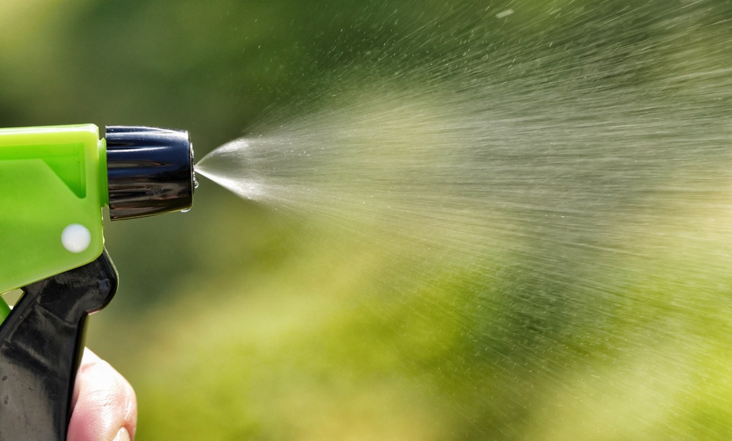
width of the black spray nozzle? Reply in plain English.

The black spray nozzle is approximately 0.8 in in width.

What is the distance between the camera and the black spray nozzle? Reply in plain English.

The black spray nozzle has a depth from the camera of 9.1 in.

